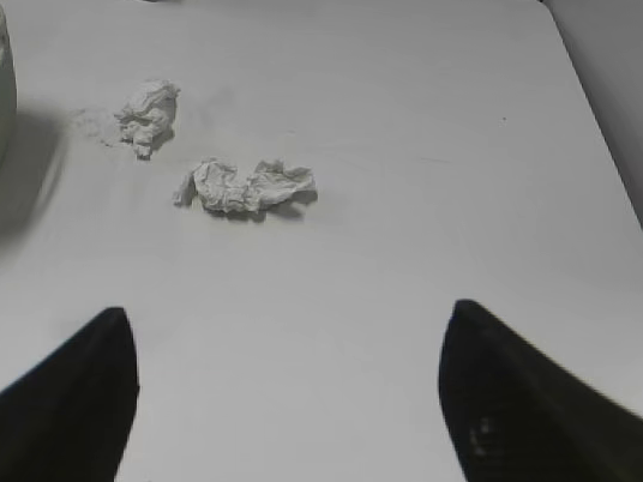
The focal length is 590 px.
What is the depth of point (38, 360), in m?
0.33
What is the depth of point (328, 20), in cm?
57.4
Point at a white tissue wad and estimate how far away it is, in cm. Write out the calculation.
Location: (215, 182)
Opposite edges: (180, 187), (314, 187)
Size in the image = 314 - 180 = 134 px
Real size: about 9.5 cm
Distance from the camera = focal length * real size / size in the image = 590 * 9.5 / 134 = 41.8 cm
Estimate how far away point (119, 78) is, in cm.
48.6
